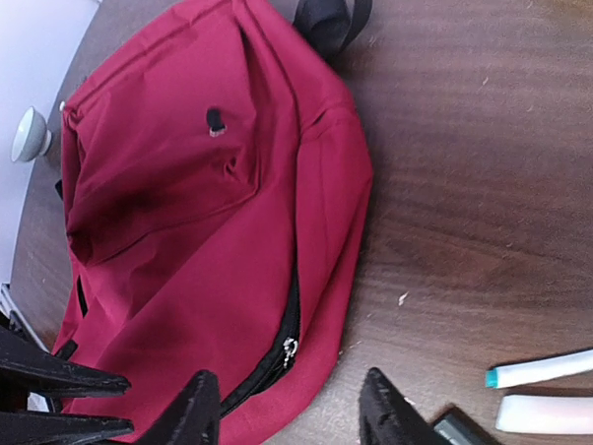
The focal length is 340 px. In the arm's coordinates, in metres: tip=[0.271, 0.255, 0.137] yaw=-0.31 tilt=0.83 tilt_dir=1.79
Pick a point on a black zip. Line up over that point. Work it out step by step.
Black zip: at (276, 363)
Where the gripper would land: (383, 337)
Offset right in the picture ≈ -0.045 m
Offset up in the picture ≈ -0.008 m
Picture right, in the arm's axes = (cos(yaw), sin(yaw)) = (cos(-0.31), sin(-0.31)) = (0.952, -0.305)
Picture up, in the arm's axes = (-sin(yaw), cos(yaw)) = (0.305, 0.952)
Move = offset right × picture right + offset up × picture up = -0.045 × (0.952, -0.305) + (-0.008) × (0.305, 0.952) = (-0.045, 0.006) m
New position = tip + move = (0.271, 0.255) + (-0.045, 0.006) = (0.226, 0.261) m
Distance to move = √((-0.045)² + 0.006²) = 0.045 m
Lined up already (within 0.02 m)? 0.045 ≥ 0.02, so no
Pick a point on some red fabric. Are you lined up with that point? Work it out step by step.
Red fabric: at (186, 219)
Where the gripper would land: (383, 337)
Offset right in the picture ≈ -0.126 m
Offset up in the picture ≈ 0.087 m
Picture right, in the arm's axes = (cos(yaw), sin(yaw)) = (cos(-0.31), sin(-0.31)) = (0.952, -0.305)
Picture up, in the arm's axes = (-sin(yaw), cos(yaw)) = (0.305, 0.952)
Move = offset right × picture right + offset up × picture up = -0.126 × (0.952, -0.305) + 0.087 × (0.305, 0.952) = (-0.093, 0.121) m
New position = tip + move = (0.271, 0.255) + (-0.093, 0.121) = (0.178, 0.376) m
Distance to move = √((-0.093)² + 0.121²) = 0.153 m
Lined up (within 0.02 m)? 0.153 ≥ 0.02, so no
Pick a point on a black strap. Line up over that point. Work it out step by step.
Black strap: at (324, 22)
Where the gripper would land: (383, 337)
Offset right in the picture ≈ -0.006 m
Offset up in the picture ≈ 0.218 m
Picture right, in the arm's axes = (cos(yaw), sin(yaw)) = (cos(-0.31), sin(-0.31)) = (0.952, -0.305)
Picture up, in the arm's axes = (-sin(yaw), cos(yaw)) = (0.305, 0.952)
Move = offset right × picture right + offset up × picture up = -0.006 × (0.952, -0.305) + 0.218 × (0.305, 0.952) = (0.061, 0.209) m
New position = tip + move = (0.271, 0.255) + (0.061, 0.209) = (0.332, 0.464) m
Distance to move = √(0.061² + 0.209²) = 0.218 m
Lined up already (within 0.02 m)? 0.218 ≥ 0.02, so no
